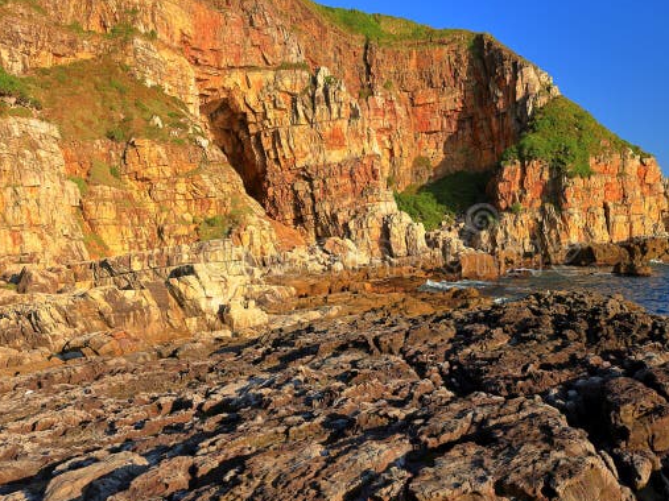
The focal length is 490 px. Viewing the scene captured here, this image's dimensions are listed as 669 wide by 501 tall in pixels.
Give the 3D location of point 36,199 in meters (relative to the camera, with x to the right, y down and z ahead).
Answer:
(-23.32, -4.11, 42.19)

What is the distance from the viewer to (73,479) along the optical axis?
9.33 m

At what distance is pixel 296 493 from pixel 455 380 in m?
6.84

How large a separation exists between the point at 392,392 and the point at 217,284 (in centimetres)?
2042

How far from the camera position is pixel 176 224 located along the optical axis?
52416mm

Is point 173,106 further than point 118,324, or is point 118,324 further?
point 173,106

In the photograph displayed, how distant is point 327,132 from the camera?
228ft

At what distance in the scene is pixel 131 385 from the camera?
17635 millimetres

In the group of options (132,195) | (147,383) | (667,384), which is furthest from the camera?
(132,195)

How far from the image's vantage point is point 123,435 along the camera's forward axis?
12.5 meters

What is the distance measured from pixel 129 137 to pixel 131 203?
23.4 feet

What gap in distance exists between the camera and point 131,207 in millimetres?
50178

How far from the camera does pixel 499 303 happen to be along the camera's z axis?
783 inches

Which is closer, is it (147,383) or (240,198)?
(147,383)

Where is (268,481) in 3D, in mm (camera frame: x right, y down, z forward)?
(-950, 3506, 7665)

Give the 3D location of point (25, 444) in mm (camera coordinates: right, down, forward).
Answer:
(-6990, 4467, 12401)

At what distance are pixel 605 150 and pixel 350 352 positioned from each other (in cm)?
7295

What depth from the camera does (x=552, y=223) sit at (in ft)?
239

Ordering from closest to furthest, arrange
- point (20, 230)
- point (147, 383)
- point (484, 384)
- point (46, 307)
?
point (484, 384)
point (147, 383)
point (46, 307)
point (20, 230)

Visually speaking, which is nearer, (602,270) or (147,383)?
(147,383)

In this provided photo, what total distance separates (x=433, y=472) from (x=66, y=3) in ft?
209

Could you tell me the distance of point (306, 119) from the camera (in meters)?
68.5

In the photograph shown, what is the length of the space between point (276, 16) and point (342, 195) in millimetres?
27620
